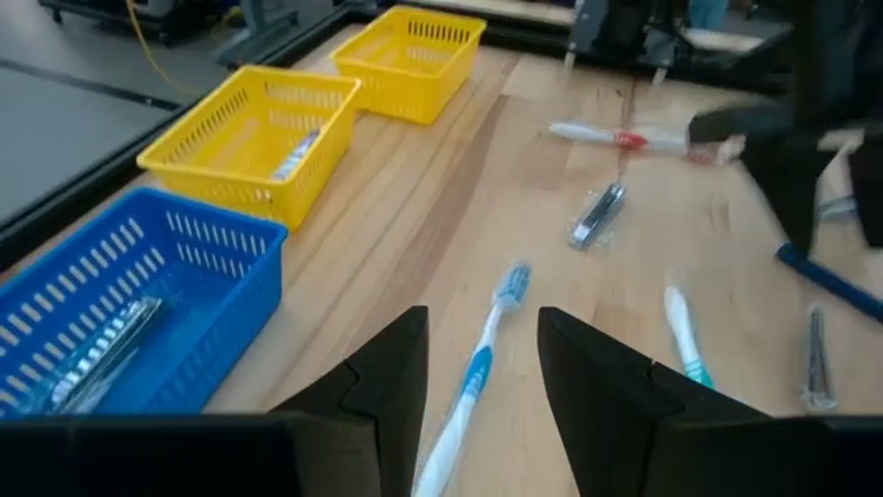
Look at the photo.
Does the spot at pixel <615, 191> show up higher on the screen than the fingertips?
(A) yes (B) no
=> A
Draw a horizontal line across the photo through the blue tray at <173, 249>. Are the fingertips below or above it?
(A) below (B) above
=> A
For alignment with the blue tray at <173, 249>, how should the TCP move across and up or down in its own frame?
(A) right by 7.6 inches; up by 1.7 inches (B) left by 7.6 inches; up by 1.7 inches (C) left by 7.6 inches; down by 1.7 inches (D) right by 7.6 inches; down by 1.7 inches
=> C
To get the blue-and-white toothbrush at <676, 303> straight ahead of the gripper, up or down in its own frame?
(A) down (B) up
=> A
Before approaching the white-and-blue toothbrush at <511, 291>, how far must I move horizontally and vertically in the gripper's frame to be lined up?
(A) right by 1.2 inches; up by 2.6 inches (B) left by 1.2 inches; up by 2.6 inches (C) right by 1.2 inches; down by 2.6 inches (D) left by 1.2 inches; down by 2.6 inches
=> C
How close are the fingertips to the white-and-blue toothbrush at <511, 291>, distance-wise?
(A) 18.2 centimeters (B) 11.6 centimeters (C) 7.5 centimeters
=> A
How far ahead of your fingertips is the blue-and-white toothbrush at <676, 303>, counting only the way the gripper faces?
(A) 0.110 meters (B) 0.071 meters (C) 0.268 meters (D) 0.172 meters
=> D
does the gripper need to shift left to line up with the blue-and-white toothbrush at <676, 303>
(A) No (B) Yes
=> A
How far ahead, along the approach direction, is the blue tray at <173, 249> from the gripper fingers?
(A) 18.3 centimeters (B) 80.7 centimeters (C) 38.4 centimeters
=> A
